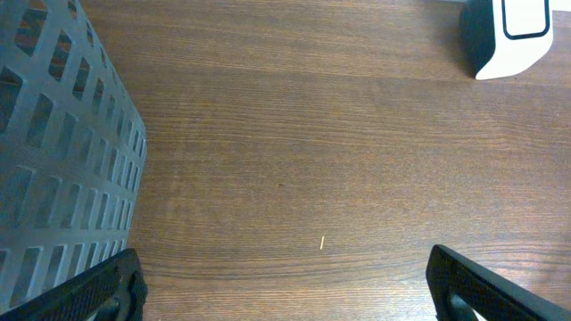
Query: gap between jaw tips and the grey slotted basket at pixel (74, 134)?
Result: The gap is 17.5 cm.
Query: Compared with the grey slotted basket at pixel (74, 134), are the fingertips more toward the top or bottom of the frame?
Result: The fingertips are closer to the bottom edge than the grey slotted basket at pixel (74, 134).
